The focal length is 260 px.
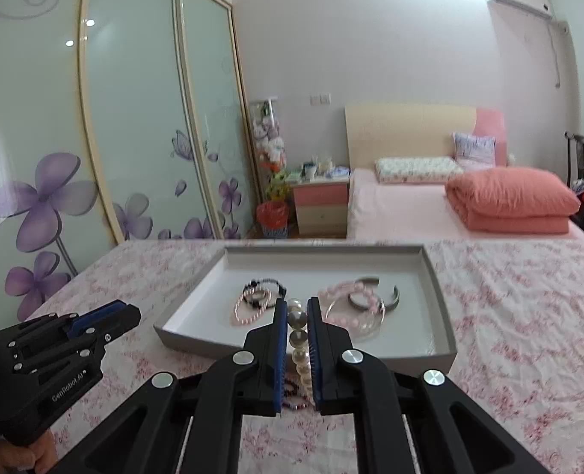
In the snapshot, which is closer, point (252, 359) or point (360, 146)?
point (252, 359)

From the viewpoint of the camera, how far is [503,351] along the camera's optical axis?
0.191 meters

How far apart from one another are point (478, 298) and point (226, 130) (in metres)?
2.005

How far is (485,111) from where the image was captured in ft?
5.356

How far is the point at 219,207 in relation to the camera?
1823 millimetres

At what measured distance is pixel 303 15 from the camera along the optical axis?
5.580 ft

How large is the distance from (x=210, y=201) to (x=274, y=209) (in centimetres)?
61.6

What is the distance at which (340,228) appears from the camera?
6.919ft

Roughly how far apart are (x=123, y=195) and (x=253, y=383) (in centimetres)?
124.6

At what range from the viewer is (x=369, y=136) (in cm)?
200.8

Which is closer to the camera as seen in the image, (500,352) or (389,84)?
(500,352)

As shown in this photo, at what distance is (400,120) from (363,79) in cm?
46.3

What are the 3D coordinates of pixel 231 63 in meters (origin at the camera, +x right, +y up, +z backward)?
(-0.538, 1.520, -1.907)

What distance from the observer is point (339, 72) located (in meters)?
1.890

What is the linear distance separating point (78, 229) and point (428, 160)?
88.06 inches

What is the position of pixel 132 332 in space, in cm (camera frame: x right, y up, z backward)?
(-22.8, -13.5, -31.0)

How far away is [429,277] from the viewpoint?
0.307 meters

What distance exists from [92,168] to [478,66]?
280.3 centimetres

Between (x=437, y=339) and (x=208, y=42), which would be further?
(x=208, y=42)

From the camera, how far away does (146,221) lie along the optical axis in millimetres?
1177

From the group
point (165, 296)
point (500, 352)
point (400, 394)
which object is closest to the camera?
point (400, 394)

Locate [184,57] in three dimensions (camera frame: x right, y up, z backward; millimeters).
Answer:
(-681, 1134, -1278)

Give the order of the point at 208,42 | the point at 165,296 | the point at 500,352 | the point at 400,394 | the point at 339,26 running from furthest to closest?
the point at 339,26 → the point at 208,42 → the point at 165,296 → the point at 500,352 → the point at 400,394
